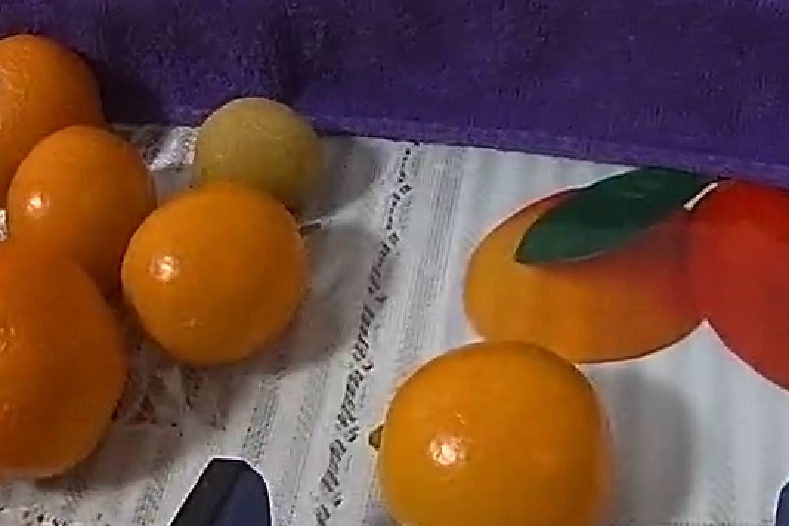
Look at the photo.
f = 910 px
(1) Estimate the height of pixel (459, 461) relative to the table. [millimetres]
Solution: 23 millimetres
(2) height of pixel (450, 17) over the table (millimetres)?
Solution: 29 millimetres
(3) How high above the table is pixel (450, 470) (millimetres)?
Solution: 22 millimetres
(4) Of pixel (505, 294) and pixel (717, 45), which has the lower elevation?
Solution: Pixel (505, 294)
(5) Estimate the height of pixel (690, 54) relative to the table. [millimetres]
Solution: 25 millimetres
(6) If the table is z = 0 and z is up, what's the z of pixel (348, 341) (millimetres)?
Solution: 0 millimetres
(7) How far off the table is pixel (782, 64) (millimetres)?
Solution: 25 millimetres
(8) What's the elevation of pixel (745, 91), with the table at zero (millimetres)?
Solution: 19 millimetres
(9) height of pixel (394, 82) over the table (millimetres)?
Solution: 15 millimetres
